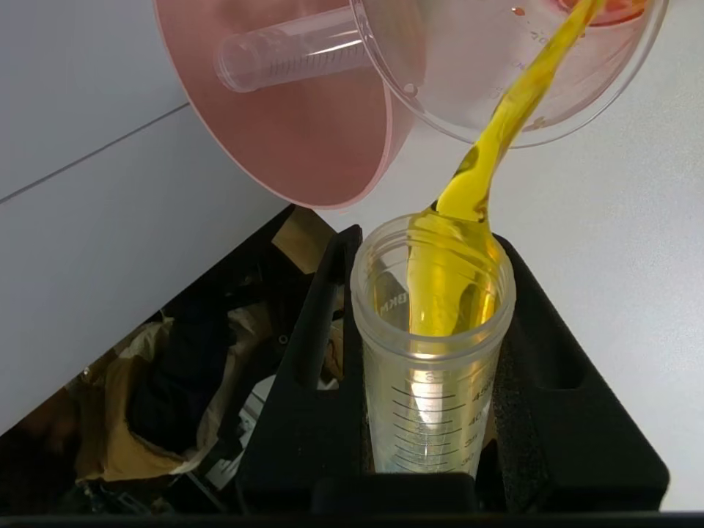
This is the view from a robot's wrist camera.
further back: pixel <127, 46> or pixel <273, 302>: Pixel <273, 302>
d(pixel <231, 193>, pixel <211, 223>): 5.2 cm
camera depth of pixel <14, 114>: 30.4 cm
